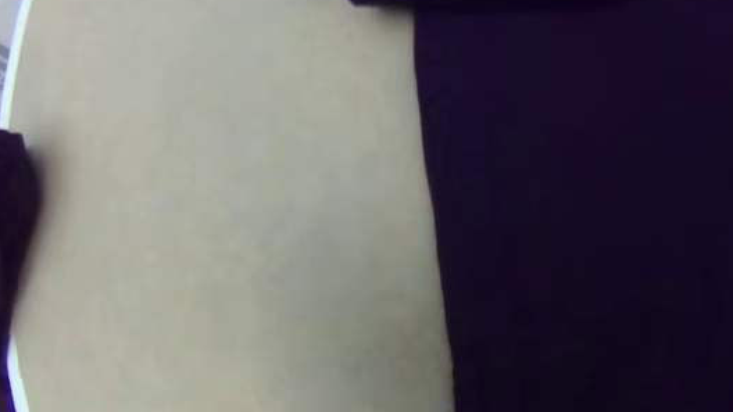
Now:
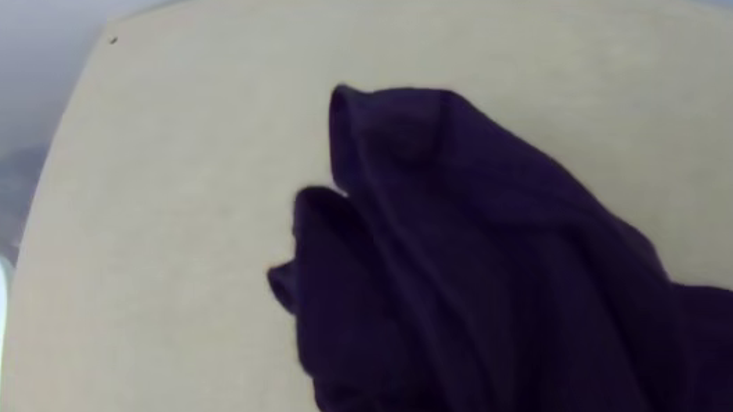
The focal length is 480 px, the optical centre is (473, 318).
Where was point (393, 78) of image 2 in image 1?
out of view
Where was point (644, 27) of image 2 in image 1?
out of view
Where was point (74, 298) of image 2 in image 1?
out of view
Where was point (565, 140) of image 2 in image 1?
out of view
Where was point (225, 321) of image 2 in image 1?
out of view
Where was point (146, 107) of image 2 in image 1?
out of view
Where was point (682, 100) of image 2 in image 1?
out of view
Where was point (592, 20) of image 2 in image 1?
out of view
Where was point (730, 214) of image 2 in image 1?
out of view
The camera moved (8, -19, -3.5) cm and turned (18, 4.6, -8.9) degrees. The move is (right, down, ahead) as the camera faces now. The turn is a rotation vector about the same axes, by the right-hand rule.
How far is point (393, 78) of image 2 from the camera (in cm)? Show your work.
Same point in image 1: out of view, so can't triangulate
Depth ≈ 24.6 cm
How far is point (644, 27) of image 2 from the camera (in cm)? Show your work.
Same point in image 1: out of view, so can't triangulate
Depth ≈ 26.3 cm
